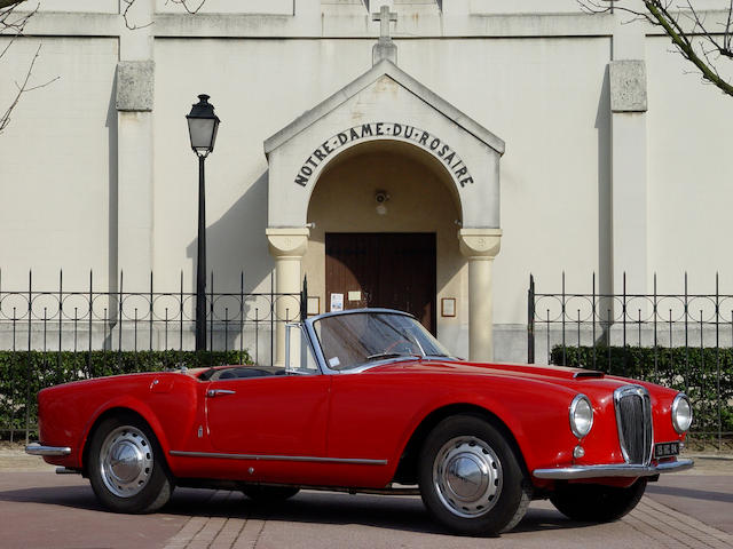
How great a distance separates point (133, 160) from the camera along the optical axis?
774 inches

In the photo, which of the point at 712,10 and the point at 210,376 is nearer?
the point at 210,376

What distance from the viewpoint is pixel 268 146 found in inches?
696

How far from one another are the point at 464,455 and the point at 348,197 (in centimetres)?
1336

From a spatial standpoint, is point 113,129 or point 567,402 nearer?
point 567,402

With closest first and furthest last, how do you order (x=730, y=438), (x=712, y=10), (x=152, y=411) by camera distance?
(x=152, y=411) → (x=730, y=438) → (x=712, y=10)

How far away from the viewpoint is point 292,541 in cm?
719

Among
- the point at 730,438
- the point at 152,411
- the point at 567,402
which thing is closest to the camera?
the point at 567,402

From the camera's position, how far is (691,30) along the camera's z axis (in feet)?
64.4

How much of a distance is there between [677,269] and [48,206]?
10.5m

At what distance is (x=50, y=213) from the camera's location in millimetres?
19922

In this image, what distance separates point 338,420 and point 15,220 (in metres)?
13.7

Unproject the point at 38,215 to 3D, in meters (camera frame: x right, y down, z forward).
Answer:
(-5.47, -0.98, 19.95)

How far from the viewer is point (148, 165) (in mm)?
19688

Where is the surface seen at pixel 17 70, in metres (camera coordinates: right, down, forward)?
(-5.83, -3.42, 20.02)

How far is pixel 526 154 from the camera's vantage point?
1995 cm

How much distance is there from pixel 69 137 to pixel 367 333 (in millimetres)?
12973

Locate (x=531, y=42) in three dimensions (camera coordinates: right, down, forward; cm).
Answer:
(276, -387, 1998)

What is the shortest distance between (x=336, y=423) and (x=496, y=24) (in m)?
13.5

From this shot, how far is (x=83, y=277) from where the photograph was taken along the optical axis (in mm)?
19859

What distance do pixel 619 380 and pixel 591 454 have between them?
802mm

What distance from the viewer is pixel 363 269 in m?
20.3

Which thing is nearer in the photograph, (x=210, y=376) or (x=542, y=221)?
(x=210, y=376)
